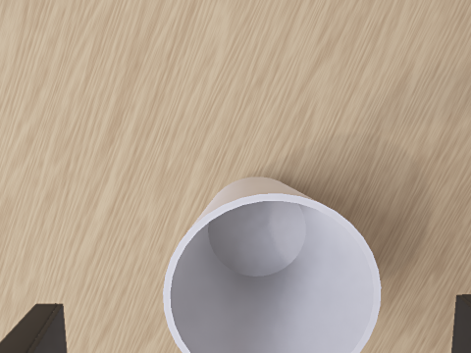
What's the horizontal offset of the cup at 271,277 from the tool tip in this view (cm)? Right by 2.8 centimetres.
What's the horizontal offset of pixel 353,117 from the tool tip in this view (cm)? Right by 7.3 centimetres.
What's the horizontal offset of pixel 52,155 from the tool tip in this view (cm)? Left by 10.1 centimetres.
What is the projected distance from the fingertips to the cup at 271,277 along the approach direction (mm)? About 191 millimetres.
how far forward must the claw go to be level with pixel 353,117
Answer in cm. About 19.6 centimetres.
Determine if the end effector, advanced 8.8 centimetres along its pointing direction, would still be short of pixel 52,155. Yes.
